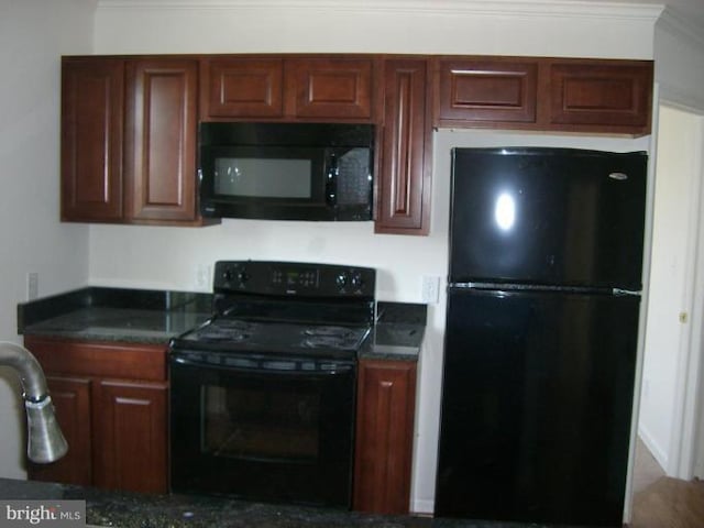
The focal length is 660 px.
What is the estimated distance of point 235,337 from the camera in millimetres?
2809

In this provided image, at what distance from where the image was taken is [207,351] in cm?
268

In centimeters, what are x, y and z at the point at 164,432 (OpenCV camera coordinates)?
(-78, 70, 276)

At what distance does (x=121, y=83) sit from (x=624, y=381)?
251 centimetres

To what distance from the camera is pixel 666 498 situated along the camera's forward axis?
339cm

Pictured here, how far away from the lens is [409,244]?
10.4ft

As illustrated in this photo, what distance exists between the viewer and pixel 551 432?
2.70m

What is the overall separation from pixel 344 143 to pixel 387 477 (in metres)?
1.38

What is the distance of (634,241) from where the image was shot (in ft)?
8.53

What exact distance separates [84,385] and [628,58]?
2.72 metres

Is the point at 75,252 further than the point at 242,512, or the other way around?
the point at 75,252

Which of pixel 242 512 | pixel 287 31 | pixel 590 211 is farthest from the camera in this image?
pixel 287 31

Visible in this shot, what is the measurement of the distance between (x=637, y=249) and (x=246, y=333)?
164 centimetres

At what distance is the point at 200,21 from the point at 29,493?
2.51 meters

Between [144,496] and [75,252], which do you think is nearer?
[144,496]

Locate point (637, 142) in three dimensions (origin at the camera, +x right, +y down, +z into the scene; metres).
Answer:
(1.29, -0.55, 3.00)

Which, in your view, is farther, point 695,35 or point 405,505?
point 695,35

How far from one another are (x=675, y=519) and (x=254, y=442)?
6.76ft

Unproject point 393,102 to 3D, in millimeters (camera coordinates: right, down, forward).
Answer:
(175, -684, 2814)

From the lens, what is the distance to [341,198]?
2.81 meters

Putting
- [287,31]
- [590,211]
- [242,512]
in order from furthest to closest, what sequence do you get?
[287,31]
[590,211]
[242,512]

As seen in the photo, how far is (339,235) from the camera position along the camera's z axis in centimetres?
320

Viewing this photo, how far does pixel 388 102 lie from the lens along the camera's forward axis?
282 centimetres
